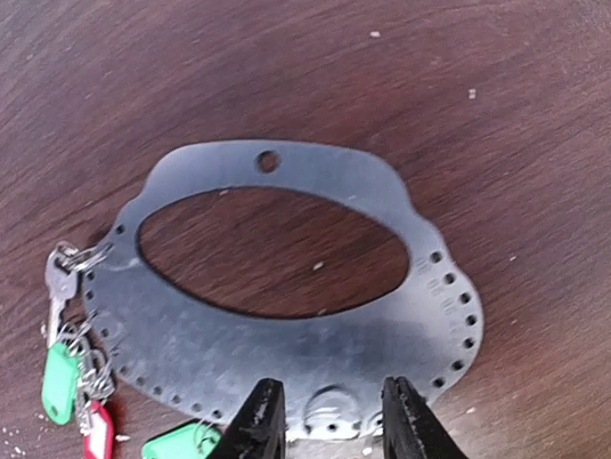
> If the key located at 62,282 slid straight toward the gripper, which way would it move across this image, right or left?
Right.
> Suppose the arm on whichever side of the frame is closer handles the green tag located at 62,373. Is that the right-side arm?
No.
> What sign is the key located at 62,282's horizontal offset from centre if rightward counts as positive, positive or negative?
Negative.
